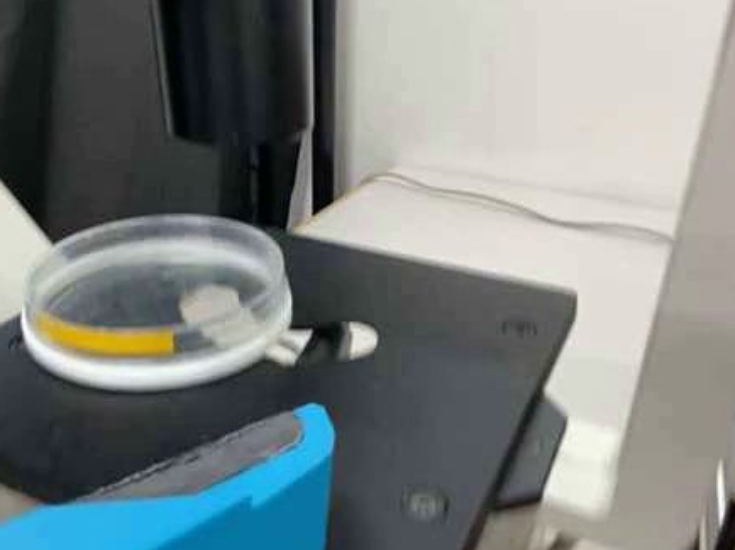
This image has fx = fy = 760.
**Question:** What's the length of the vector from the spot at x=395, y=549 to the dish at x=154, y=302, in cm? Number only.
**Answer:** 13

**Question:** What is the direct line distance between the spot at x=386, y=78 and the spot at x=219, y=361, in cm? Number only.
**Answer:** 74

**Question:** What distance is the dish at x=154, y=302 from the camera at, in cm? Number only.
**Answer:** 27

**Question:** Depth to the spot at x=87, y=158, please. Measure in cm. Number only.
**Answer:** 83

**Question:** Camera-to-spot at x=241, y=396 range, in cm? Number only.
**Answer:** 24

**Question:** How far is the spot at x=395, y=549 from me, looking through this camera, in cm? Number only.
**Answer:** 19

